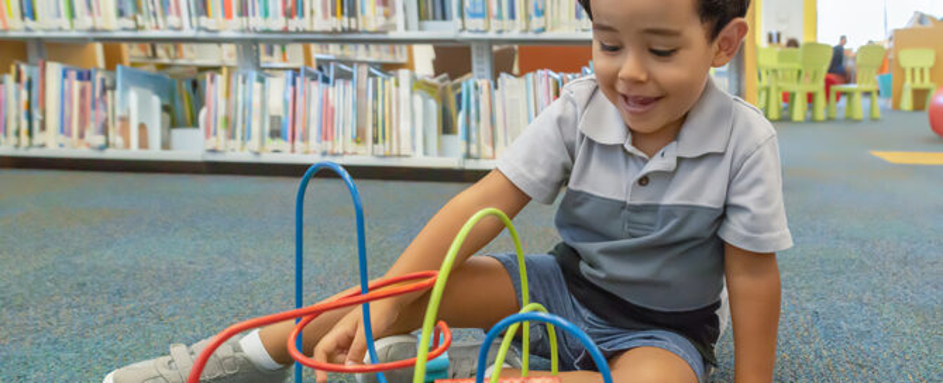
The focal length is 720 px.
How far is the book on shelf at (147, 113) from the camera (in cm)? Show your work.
Opposite edges: (143, 69), (143, 149)
True size: about 27.8 cm
Size in the image = 149 - 69 = 80 px
Distance from the camera = focal length * true size / size in the image = 720 * 27.8 / 80 = 250.2 cm
